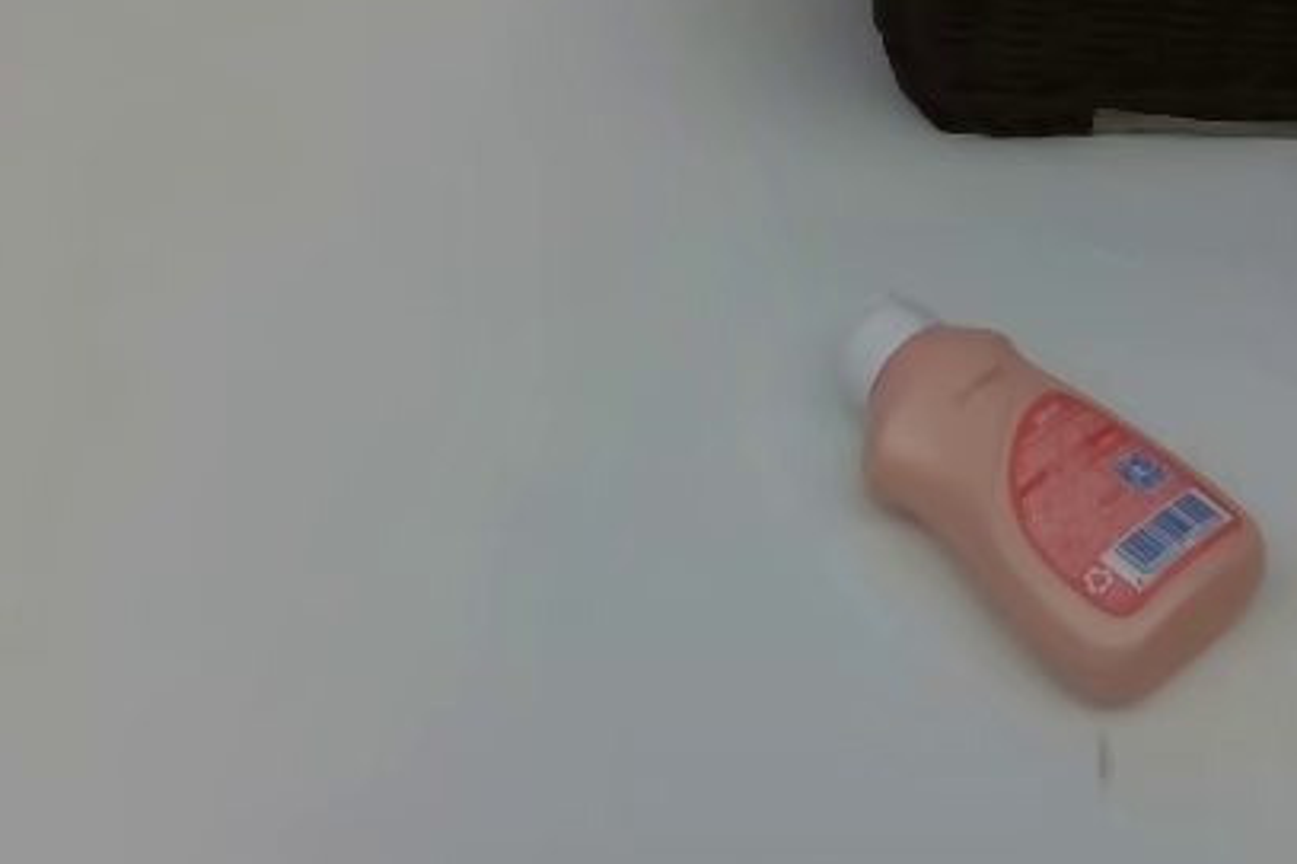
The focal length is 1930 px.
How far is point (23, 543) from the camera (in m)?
0.45
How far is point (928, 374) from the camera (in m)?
0.44
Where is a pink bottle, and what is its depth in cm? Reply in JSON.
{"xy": [1088, 530], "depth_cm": 41.1}
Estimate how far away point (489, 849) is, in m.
0.40
